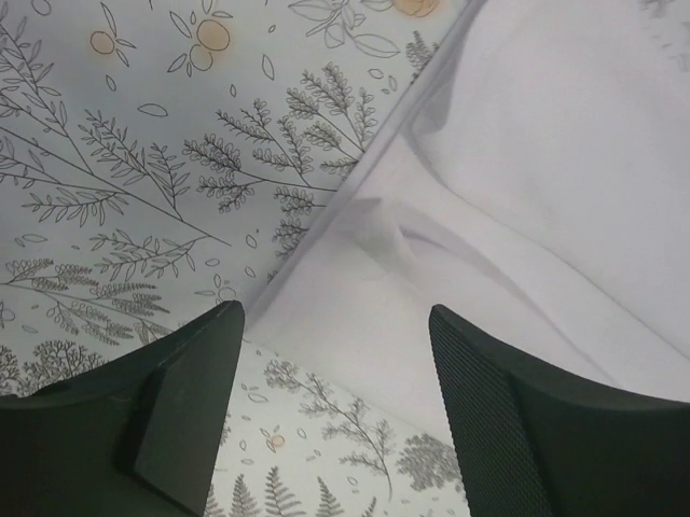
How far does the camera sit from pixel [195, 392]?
About 10.5 centimetres.

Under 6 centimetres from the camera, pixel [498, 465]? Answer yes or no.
No.

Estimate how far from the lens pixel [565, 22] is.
About 19.4 centimetres.

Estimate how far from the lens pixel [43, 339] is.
About 19.5 centimetres.

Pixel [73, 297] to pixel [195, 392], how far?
About 12.2 centimetres.

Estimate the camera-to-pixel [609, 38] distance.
About 20.1 centimetres.

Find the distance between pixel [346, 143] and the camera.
About 19.3 centimetres.

